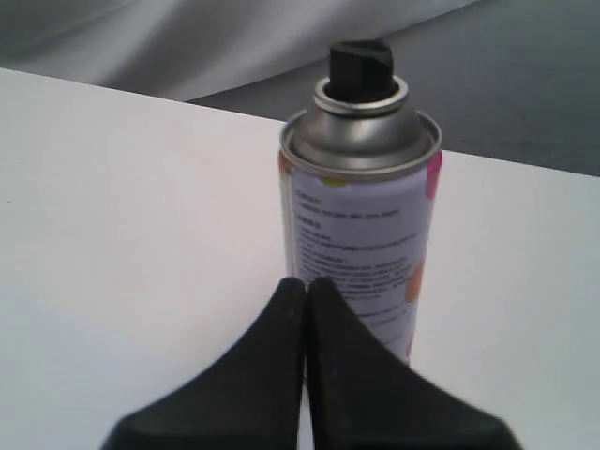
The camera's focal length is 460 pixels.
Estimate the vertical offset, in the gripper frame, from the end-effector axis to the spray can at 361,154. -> 38 mm up
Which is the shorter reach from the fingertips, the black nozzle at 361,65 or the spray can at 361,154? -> The spray can
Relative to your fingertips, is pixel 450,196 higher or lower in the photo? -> Higher
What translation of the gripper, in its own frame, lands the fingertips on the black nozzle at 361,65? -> 18 mm right; 65 mm up; 49 mm forward
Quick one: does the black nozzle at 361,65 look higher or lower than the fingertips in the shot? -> Higher
